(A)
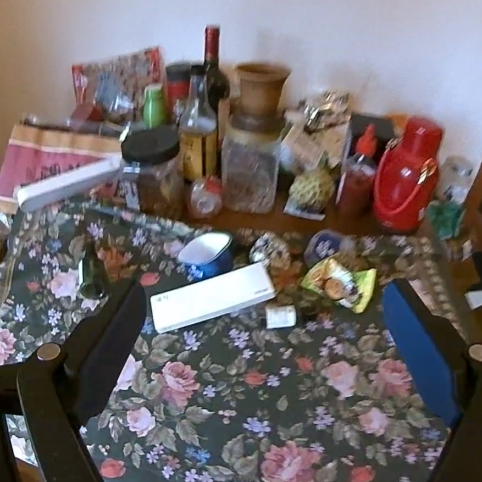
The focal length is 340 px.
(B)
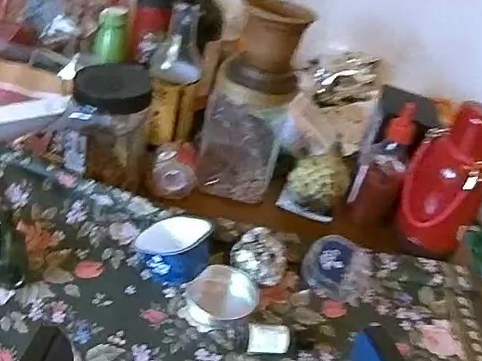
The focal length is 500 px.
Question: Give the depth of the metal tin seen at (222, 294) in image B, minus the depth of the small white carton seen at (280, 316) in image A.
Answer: 9.5 centimeters.

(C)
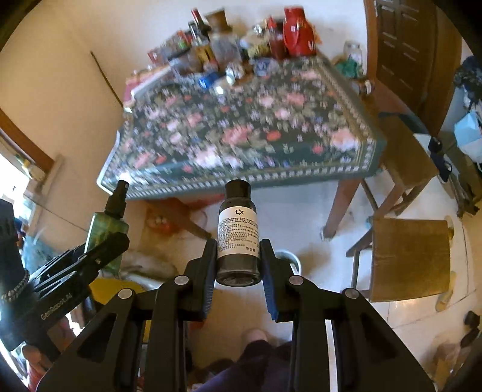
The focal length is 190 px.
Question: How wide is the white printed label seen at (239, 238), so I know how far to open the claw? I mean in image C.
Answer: 2.5 centimeters.

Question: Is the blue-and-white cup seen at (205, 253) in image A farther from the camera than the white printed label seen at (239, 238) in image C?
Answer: Yes.

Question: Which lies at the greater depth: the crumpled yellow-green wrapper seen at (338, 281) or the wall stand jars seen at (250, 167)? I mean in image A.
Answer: The wall stand jars.

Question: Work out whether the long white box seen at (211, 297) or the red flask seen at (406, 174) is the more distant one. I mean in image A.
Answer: The red flask.

